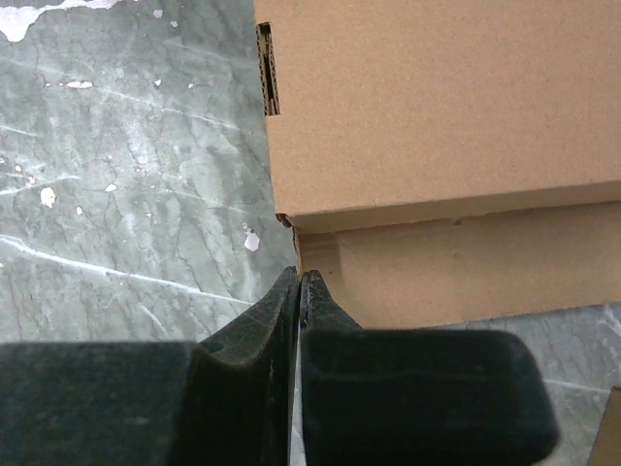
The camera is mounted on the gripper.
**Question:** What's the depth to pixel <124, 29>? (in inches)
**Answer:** Around 7 in.

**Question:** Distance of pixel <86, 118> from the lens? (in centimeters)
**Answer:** Around 17 cm.

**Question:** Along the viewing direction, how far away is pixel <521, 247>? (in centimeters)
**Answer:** Around 17 cm.

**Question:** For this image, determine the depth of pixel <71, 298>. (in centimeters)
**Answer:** Around 17 cm.

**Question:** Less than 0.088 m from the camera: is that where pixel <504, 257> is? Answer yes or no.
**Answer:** No.

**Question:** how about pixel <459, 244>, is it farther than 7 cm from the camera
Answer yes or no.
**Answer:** Yes.

